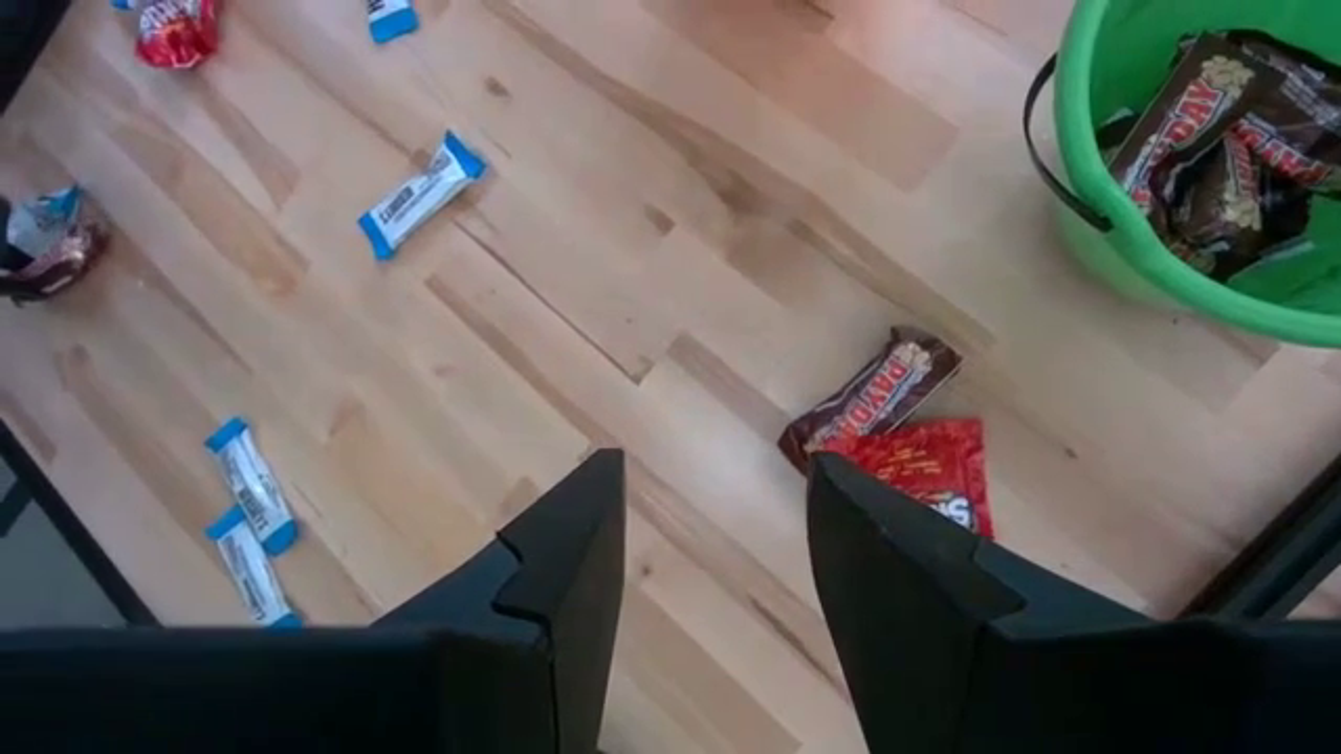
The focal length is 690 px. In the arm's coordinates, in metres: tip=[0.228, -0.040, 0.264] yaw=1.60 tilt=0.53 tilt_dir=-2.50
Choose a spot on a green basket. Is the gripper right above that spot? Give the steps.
Green basket: pixel (1203, 294)
Where the gripper would land: (851, 441)
Gap right in the picture ≈ 0.118 m
Gap up in the picture ≈ 0.051 m
Picture right, in the arm's axes = (cos(yaw), sin(yaw)) = (cos(1.60), sin(1.60)) = (-0.029, 1.000)
Picture up, in the arm's axes = (-sin(yaw), cos(yaw)) = (-1.000, -0.029)
Move = gap right × picture right + gap up × picture up = 0.118 × (-0.029, 1.000) + 0.051 × (-1.000, -0.029) = (-0.054, 0.117) m
Target = tip + move = (0.228, -0.040) + (-0.054, 0.117) = (0.174, 0.077) m
Length of the move = √((-0.054)² + 0.117²) = 0.129 m
Lined up (within 0.02 m)? 0.129 ≥ 0.02, so no
